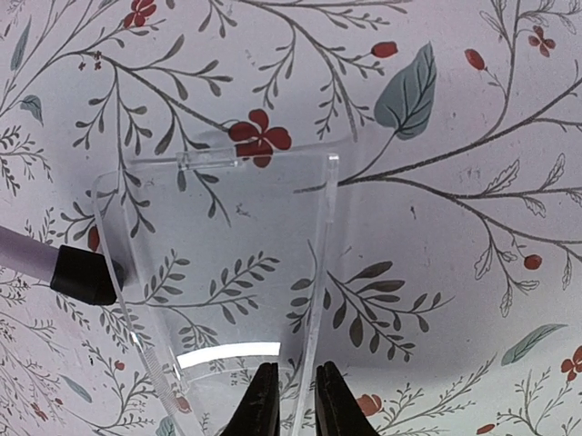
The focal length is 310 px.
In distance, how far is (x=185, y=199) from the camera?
10.0 cm

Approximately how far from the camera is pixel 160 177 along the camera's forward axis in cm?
10.1

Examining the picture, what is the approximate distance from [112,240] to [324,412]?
0.098 m

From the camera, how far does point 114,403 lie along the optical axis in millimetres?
123

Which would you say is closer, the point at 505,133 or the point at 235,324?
the point at 505,133

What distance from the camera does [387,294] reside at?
9.4cm

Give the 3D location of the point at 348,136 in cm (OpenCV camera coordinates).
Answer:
(1.7, -2.4, 9.0)

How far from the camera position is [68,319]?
0.119 metres

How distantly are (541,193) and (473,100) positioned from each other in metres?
0.040

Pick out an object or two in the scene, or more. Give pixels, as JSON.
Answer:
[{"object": "clear plastic cover", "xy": [219, 273]}]

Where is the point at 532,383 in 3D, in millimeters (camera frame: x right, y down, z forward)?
(101, 71, 90)

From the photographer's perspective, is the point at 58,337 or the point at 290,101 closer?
the point at 290,101

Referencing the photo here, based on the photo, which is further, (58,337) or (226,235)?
(58,337)

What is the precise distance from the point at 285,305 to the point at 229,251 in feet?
0.085

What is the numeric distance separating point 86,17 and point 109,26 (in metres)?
0.019

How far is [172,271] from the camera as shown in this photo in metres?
0.105

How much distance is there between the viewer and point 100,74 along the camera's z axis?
0.100 m

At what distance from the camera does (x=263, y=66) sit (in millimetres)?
91
